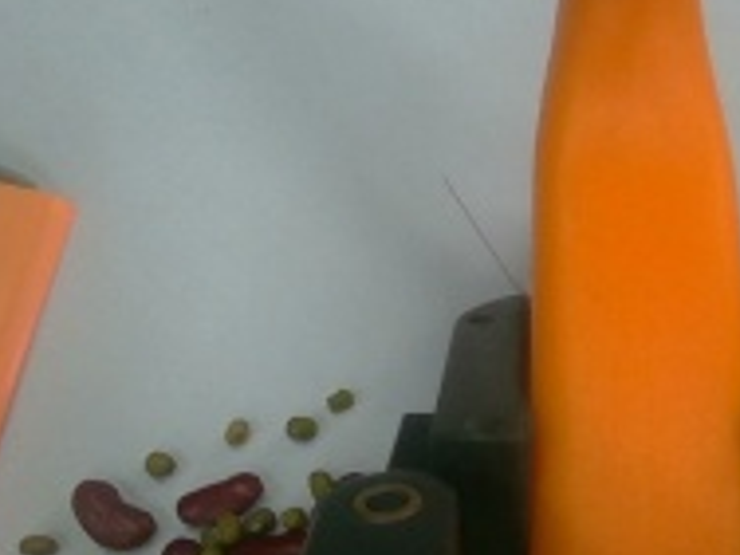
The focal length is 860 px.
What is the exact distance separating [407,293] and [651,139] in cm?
7.9

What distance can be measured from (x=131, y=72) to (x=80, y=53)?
0.042ft

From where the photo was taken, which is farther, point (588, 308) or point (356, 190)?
point (356, 190)

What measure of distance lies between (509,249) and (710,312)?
8.5 cm

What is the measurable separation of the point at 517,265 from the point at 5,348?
0.093 metres

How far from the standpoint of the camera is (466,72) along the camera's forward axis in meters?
0.186

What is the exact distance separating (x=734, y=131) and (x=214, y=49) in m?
0.113

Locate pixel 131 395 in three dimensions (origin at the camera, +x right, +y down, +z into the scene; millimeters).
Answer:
(-42, 22, 165)

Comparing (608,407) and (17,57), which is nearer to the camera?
(608,407)

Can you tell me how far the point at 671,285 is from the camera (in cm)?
8.4

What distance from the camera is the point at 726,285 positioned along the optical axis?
3.29 inches

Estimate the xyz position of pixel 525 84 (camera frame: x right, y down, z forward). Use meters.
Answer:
(0.034, -0.041, 0.183)

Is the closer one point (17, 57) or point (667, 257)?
point (667, 257)

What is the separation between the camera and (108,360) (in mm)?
169

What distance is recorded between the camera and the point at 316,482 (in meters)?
0.149

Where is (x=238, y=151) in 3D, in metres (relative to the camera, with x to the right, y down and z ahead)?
(-0.026, -0.026, 0.185)

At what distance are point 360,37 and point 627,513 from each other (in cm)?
14.3

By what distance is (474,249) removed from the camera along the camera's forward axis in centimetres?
16.7

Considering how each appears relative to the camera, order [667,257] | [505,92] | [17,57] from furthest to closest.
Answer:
[17,57], [505,92], [667,257]

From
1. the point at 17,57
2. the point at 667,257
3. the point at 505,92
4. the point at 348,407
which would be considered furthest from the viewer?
the point at 17,57

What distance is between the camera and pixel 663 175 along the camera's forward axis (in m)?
0.091

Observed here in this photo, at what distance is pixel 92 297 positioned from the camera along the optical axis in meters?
0.175

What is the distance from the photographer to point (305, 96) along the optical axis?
189 millimetres
